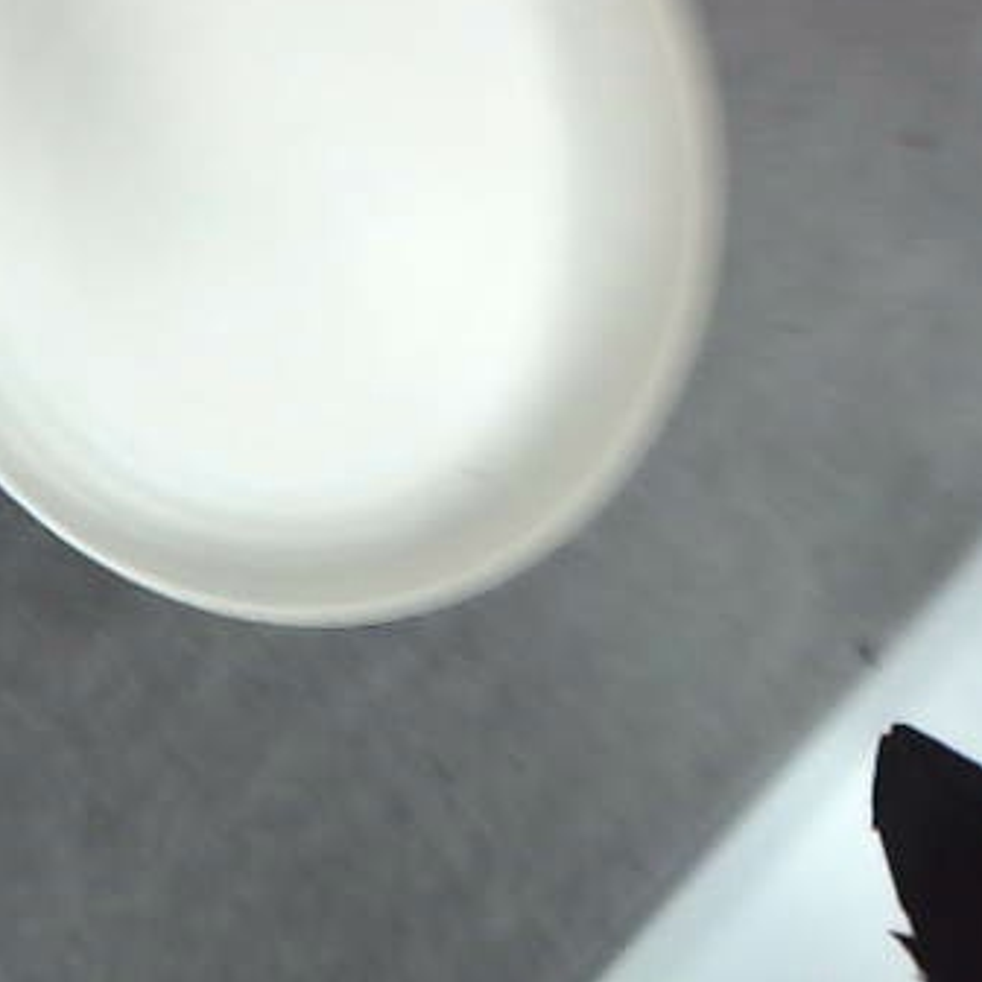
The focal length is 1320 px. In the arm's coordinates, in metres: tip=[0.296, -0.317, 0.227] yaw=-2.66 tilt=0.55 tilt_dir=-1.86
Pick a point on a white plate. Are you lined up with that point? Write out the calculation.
White plate: pixel (287, 130)
Where the gripper would land: (49, 602)
Error right in the picture ≈ 0.055 m
Error up in the picture ≈ 0.116 m
Picture right, in the arm's axes = (cos(yaw), sin(yaw)) = (cos(-2.66), sin(-2.66)) = (-0.886, -0.463)
Picture up, in the arm's axes = (-sin(yaw), cos(yaw)) = (0.463, -0.886)
Move = error right * picture right + error up * picture up = 0.055 * (-0.886, -0.463) + 0.116 * (0.463, -0.886) = (0.005, -0.128) m
Target = tip + move = (0.296, -0.317) + (0.005, -0.128) = (0.301, -0.445) m
Distance to move = sqrt(0.005^2 + (-0.128)^2) = 0.128 m
Lined up (within 0.02 m)? 0.128 >= 0.02, so no
